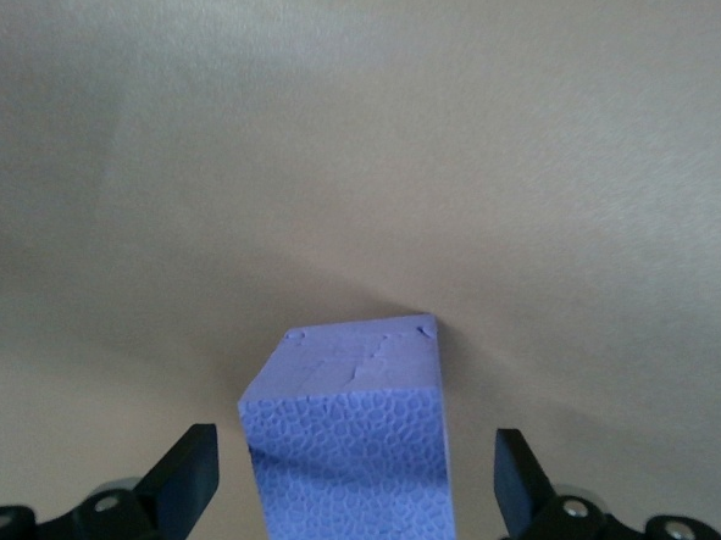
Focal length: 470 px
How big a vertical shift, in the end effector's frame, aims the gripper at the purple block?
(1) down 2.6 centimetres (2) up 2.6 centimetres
2
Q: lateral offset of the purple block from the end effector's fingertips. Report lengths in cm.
left 0.2 centimetres
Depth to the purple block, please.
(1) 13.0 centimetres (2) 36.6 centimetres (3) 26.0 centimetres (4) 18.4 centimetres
1
